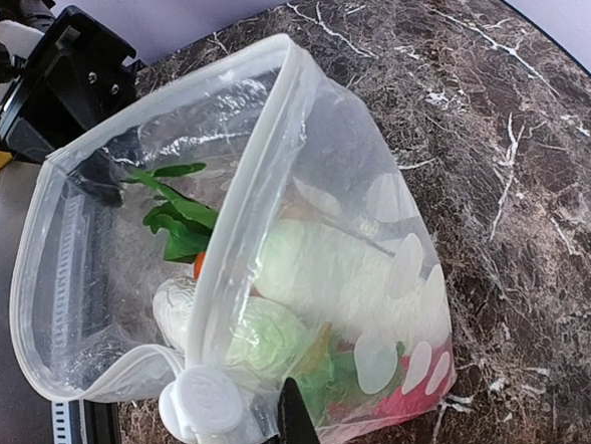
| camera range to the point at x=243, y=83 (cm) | 13 |
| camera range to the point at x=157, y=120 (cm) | 14 |
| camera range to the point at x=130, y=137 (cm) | 15 |
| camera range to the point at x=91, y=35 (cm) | 16 |
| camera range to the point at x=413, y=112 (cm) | 38 |
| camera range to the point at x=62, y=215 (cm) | 15 |
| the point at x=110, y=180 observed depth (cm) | 16 |
